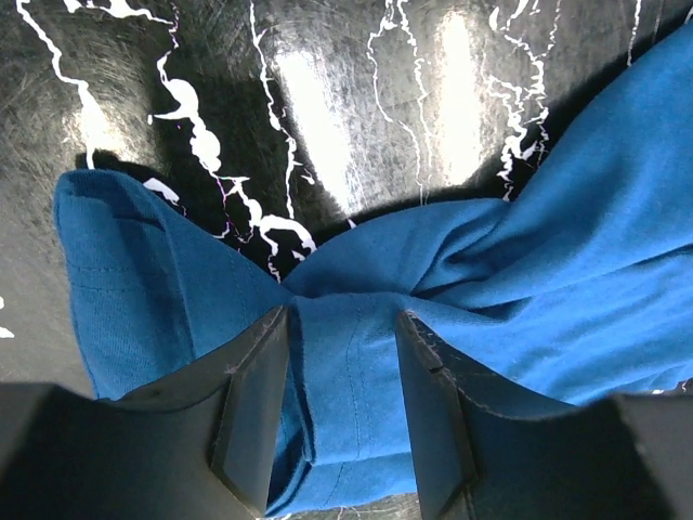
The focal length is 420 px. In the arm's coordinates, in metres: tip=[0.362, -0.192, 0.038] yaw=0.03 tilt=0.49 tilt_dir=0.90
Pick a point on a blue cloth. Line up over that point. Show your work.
Blue cloth: at (561, 286)
Going straight down, the gripper lands at: (342, 318)
Offset right in the image: about 0.082 m
Offset up in the image: about 0.007 m
Image right, in the arm's axes = (cos(yaw), sin(yaw)) = (cos(0.03), sin(0.03)) = (1.000, 0.030)
Image up, in the arm's axes = (-sin(yaw), cos(yaw)) = (-0.030, 1.000)
Move = offset right * image right + offset up * image up = 0.082 * (1.000, 0.030) + 0.007 * (-0.030, 1.000) = (0.082, 0.009) m
Goal = tip + move = (0.362, -0.192) + (0.082, 0.009) = (0.444, -0.183) m
Distance to move = sqrt(0.082^2 + 0.009^2) = 0.082 m
Lined up to begin with (within 0.02 m)? 0.082 >= 0.02, so no
